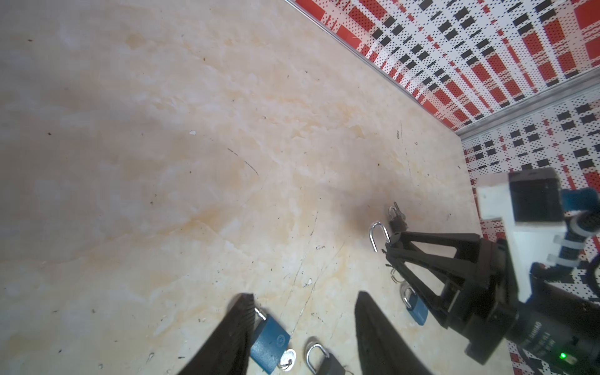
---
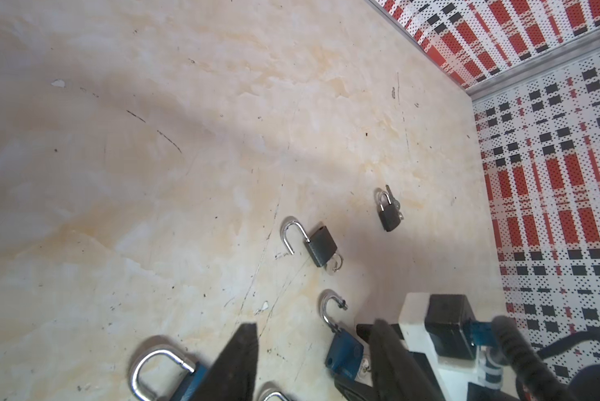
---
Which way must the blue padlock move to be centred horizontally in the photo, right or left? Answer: right
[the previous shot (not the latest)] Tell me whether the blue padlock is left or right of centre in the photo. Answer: right
